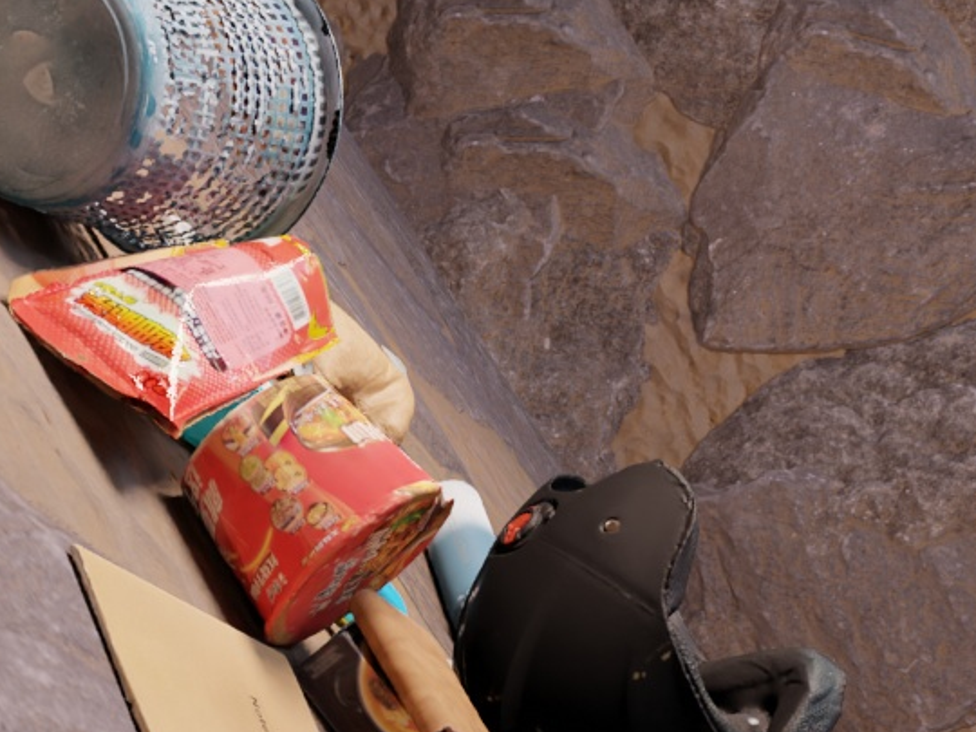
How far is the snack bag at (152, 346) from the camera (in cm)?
97.8
